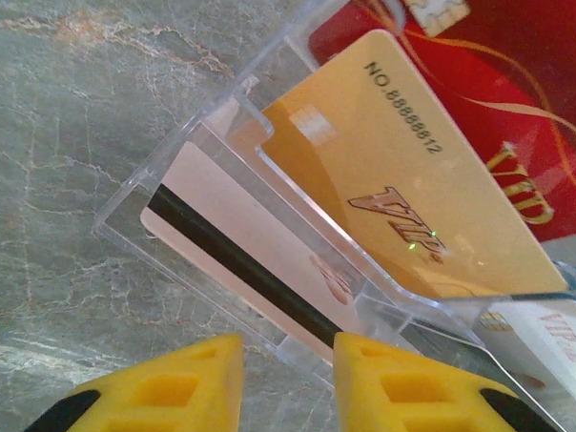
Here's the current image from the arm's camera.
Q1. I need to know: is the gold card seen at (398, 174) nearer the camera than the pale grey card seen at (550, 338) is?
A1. yes

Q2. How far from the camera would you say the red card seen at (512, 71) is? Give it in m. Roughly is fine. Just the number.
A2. 0.07

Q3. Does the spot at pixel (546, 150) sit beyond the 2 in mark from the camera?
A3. yes

